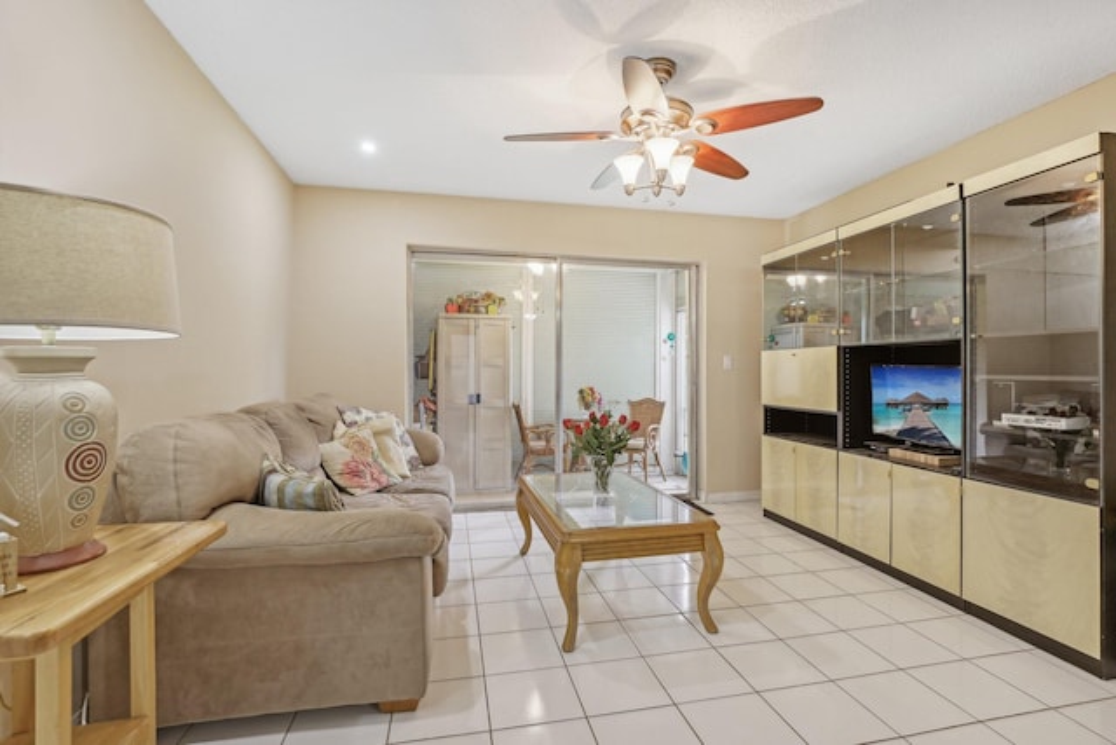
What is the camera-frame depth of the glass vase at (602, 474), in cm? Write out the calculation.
Edge pixels: (602, 456), (602, 493)
Actual span across the line of sight ≈ 20.1 cm
Apparent span = 493 − 456 = 37 px
Focal length ≈ 530 px
Distance from the camera = focal length × actual span ÷ apparent span = 530 × 20.1 ÷ 37 = 287.9 cm
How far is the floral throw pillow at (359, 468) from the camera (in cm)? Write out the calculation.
Edge pixels: (319, 447), (391, 484)
Actual span across the line of sight ≈ 43.6 cm
Apparent span = √((391 − 319)² + (484 − 447)²) = 81 px
Distance from the camera = focal length × actual span ÷ apparent span = 530 × 43.6 ÷ 81 = 285.3 cm
